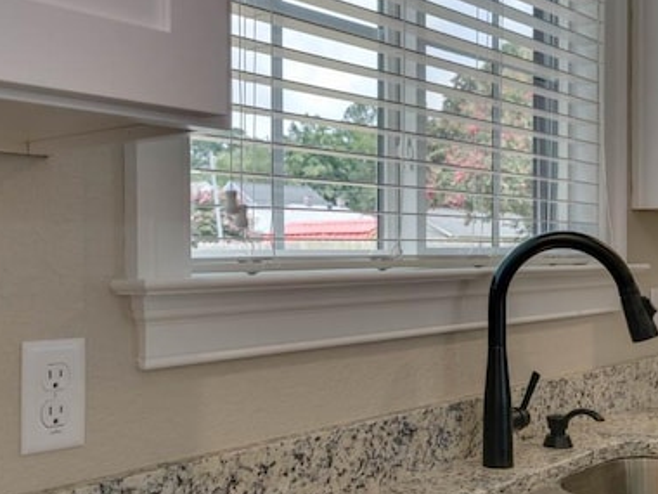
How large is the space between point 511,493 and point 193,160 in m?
0.67

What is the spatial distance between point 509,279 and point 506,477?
11.8 inches

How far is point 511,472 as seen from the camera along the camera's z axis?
4.13ft

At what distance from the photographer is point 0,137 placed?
82 cm

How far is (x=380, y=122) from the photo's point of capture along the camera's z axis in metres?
1.33

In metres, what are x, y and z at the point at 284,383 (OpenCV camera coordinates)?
(-0.06, 0.19, 1.12)

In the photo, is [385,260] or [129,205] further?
[385,260]

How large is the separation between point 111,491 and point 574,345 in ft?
3.49

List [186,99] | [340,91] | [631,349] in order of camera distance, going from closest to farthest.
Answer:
[186,99], [340,91], [631,349]

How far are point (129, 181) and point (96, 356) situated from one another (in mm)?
200

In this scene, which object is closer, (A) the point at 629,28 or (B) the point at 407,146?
(B) the point at 407,146

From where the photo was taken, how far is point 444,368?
1.36m

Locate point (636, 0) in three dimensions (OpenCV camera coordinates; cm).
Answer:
(70, -56, 187)

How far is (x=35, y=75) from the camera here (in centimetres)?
56

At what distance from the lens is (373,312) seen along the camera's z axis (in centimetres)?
122

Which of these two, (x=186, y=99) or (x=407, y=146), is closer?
(x=186, y=99)

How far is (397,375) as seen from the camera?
128cm

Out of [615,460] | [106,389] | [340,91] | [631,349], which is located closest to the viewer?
[106,389]

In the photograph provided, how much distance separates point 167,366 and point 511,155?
0.86 meters

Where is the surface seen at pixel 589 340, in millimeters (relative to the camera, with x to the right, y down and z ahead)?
(545, 196, 1713)

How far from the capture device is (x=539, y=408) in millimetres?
1529

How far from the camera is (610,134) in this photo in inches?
70.9

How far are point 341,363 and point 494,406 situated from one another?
26cm
